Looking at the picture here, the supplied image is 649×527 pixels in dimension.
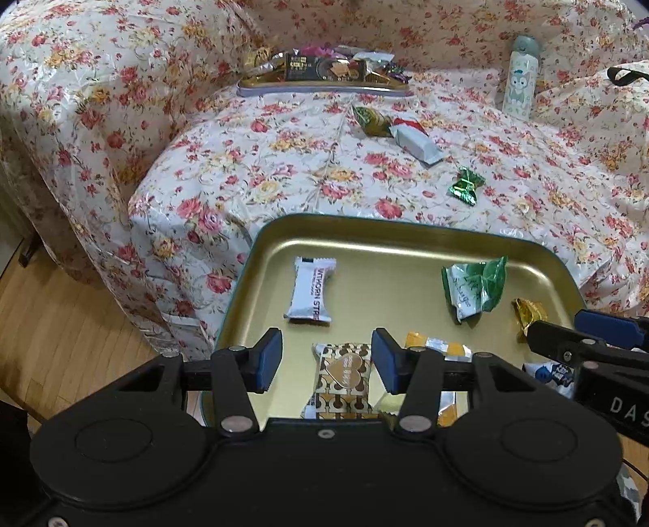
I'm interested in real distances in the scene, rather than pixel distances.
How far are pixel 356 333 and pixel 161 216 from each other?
0.23 metres

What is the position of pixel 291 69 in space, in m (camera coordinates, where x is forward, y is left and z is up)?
(0.430, 0.061, 0.327)

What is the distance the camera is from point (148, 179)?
30.6 centimetres

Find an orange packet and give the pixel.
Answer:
(440, 346)

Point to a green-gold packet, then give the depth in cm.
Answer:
(370, 120), 35.1 cm

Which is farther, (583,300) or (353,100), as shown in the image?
(353,100)

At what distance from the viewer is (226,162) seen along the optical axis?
1.099 feet

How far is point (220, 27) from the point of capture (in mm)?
406

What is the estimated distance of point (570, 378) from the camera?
0.15 meters

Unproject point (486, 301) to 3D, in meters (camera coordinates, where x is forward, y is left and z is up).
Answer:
(0.216, -0.126, -0.030)

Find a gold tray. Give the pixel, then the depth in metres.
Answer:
(364, 239), 0.283 metres

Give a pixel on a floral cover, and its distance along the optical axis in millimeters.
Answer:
(284, 170), 324 millimeters

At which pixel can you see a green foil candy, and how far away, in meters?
(467, 184), 0.300 meters

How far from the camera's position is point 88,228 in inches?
11.90

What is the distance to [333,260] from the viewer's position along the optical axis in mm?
263

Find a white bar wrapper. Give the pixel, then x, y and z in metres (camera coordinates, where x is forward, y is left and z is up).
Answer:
[310,290], at (0.239, 0.013, -0.020)

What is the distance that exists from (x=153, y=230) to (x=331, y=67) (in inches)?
15.00

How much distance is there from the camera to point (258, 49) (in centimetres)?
48.4

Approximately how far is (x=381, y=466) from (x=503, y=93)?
745 mm

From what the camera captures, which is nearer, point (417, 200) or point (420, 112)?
point (417, 200)

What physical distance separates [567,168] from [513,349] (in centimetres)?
37.9

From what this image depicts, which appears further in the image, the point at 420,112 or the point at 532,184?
the point at 420,112

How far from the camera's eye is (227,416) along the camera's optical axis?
62 mm
